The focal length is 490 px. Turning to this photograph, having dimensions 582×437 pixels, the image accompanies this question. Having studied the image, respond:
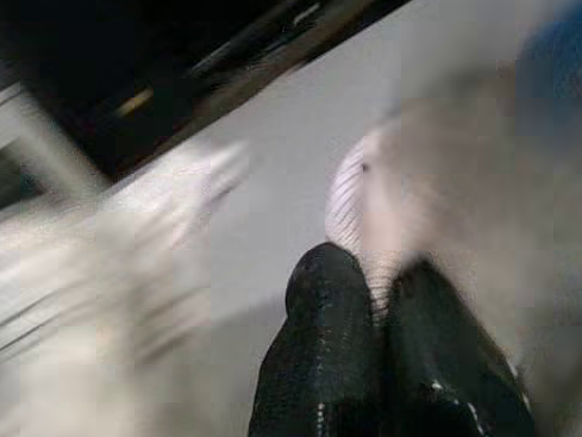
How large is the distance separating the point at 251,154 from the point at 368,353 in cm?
41.0

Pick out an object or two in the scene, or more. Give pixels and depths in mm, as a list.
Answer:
- ribbed white collar [355, 213]: 86 mm

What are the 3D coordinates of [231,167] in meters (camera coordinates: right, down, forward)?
(-0.051, -0.044, 0.418)

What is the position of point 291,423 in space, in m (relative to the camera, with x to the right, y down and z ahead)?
(0.000, 0.025, 0.058)

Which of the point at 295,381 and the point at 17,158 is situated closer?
the point at 295,381

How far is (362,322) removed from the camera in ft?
0.219

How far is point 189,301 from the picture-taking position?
0.957 feet

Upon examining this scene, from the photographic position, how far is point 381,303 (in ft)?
0.242

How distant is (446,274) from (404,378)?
0.019 metres

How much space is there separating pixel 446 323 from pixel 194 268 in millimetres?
282

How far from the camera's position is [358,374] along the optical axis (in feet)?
0.198

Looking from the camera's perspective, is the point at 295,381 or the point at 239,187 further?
the point at 239,187

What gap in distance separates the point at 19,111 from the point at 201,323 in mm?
910

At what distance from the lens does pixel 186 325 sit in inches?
10.62

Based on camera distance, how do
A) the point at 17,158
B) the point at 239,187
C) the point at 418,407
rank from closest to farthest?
the point at 418,407
the point at 239,187
the point at 17,158

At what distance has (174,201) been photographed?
41.9 centimetres

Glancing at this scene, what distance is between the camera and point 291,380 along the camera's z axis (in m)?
0.061

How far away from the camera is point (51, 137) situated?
102.2cm
